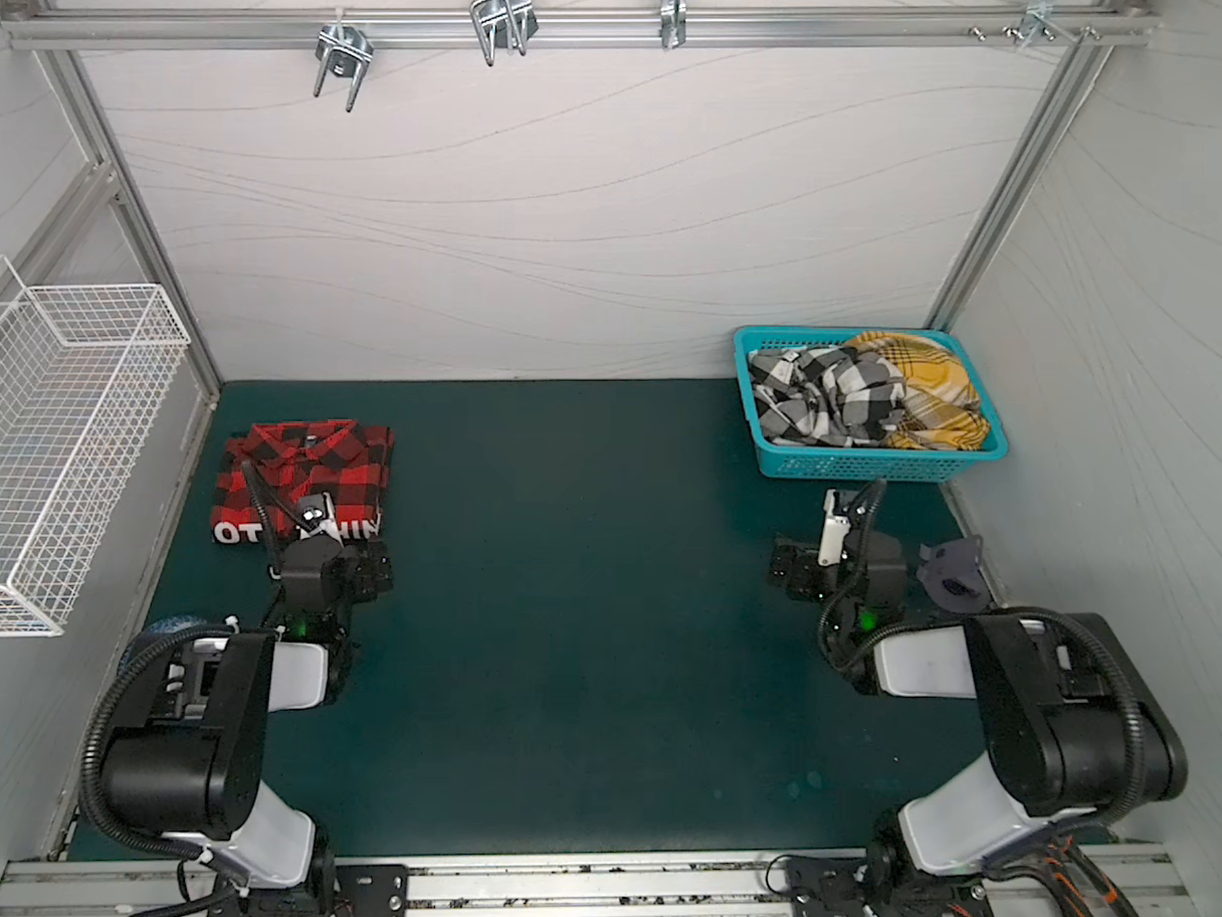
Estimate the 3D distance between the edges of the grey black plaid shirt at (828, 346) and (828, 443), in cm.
15.6
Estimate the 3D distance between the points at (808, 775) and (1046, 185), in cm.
81.6
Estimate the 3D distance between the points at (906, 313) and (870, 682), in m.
0.715
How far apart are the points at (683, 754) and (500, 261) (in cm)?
71.7
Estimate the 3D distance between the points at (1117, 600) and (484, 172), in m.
0.886
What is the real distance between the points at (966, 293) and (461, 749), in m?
0.981
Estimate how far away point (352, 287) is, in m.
1.132
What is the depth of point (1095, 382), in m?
0.876
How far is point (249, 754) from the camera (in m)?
0.480
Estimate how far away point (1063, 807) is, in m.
0.475
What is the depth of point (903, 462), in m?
1.052
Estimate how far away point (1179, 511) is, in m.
0.763
